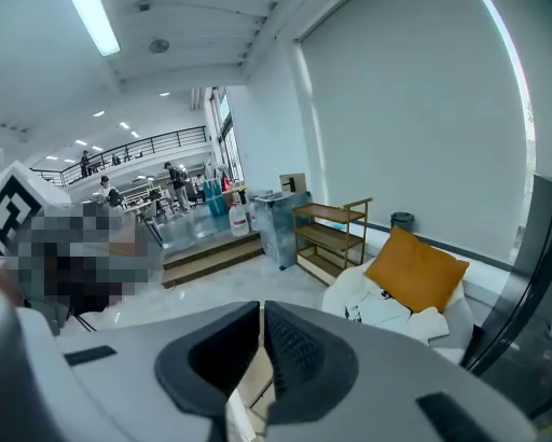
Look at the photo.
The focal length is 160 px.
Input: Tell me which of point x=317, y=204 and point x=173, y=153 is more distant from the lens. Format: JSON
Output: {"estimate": "point x=173, y=153"}
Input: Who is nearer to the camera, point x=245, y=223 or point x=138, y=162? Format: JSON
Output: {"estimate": "point x=245, y=223"}
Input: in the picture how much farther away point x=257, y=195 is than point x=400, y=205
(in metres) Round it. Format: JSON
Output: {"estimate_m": 1.5}
